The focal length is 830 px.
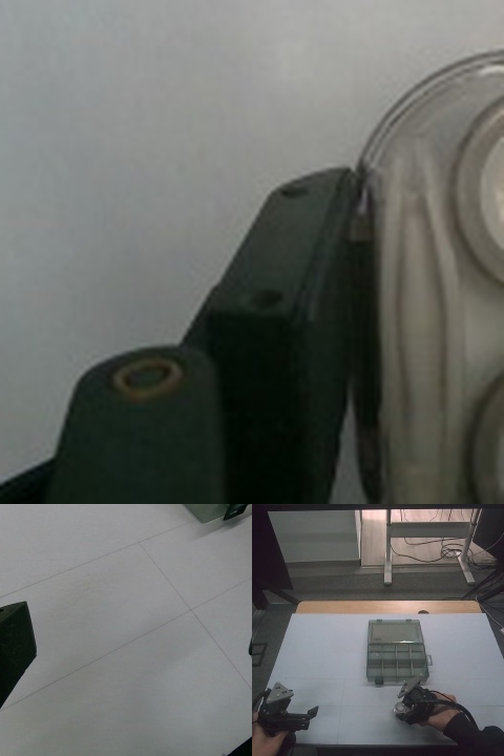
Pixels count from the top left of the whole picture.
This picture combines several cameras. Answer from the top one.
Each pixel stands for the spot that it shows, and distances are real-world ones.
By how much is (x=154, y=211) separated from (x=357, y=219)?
2.00 inches

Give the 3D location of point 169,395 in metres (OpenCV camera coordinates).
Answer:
(-0.006, 0.011, 0.069)

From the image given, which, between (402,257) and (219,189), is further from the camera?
(219,189)

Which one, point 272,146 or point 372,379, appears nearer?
point 372,379

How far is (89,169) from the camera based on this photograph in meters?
0.139

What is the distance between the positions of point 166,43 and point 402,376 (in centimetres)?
7.8

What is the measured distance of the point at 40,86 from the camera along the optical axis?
5.66 inches

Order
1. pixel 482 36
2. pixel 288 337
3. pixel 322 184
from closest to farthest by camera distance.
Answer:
pixel 288 337
pixel 322 184
pixel 482 36

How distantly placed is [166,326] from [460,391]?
0.062 meters

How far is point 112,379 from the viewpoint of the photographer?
7.2 centimetres

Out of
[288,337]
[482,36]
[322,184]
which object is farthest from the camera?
[482,36]

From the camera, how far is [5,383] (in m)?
0.138

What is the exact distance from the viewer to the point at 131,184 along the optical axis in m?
0.137

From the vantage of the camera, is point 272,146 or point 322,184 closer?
point 322,184

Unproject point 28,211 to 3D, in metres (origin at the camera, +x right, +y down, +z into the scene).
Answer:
(-0.034, -0.007, 0.141)

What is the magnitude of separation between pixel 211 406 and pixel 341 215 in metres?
0.029

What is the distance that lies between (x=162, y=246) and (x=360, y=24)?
46 mm

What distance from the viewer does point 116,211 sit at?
0.450ft

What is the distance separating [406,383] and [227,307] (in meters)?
0.021

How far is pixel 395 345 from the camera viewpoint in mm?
83

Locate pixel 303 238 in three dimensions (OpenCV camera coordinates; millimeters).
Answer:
(5, -1, 83)

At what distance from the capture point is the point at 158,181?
136mm

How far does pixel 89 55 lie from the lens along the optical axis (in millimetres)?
142
